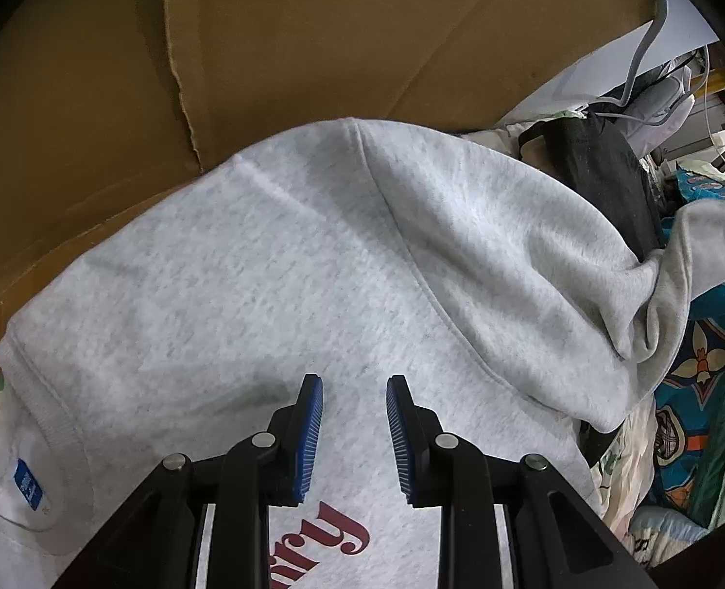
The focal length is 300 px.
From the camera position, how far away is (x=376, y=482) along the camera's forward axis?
139mm

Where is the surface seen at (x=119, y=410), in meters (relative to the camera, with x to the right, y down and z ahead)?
(-0.117, 0.054, 0.101)

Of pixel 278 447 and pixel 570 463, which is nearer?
pixel 278 447

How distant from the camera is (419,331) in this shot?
0.157m

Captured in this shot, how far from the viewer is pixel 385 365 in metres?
0.149

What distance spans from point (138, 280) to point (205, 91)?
89 millimetres

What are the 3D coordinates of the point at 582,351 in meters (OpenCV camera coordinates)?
(0.155, 0.038, 0.166)

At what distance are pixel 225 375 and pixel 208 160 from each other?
0.115m

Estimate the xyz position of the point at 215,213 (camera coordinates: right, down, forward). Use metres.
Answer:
(-0.066, -0.037, 0.120)

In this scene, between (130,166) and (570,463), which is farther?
(570,463)

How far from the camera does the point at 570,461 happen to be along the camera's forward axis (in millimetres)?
182

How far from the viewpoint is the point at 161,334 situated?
0.114m

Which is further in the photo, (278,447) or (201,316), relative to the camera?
(201,316)

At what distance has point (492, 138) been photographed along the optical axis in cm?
21.5

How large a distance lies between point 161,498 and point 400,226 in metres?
0.150

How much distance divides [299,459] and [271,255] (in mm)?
91

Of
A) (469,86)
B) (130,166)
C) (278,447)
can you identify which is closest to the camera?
(278,447)

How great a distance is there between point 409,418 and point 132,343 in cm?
12.4

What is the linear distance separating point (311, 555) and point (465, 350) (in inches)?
5.92

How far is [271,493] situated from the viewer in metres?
0.063

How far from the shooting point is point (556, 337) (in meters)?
0.166

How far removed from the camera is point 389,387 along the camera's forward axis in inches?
4.45

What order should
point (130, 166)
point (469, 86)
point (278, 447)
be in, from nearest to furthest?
point (278, 447) < point (130, 166) < point (469, 86)
